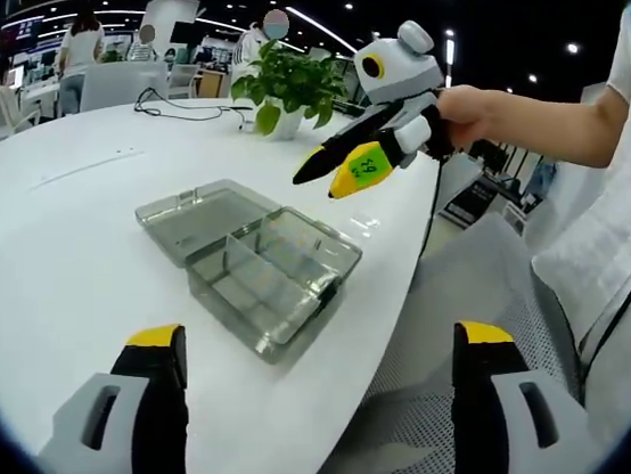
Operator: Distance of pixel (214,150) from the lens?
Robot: Estimated at 498 mm.
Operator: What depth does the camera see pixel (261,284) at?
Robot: The camera is 249 mm from pixel (261,284).
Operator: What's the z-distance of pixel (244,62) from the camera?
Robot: The camera is 1112 mm from pixel (244,62).
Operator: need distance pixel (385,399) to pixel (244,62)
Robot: Approximately 1593 mm.
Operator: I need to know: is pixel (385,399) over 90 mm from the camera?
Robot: yep
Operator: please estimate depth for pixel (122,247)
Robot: About 217 mm from the camera.
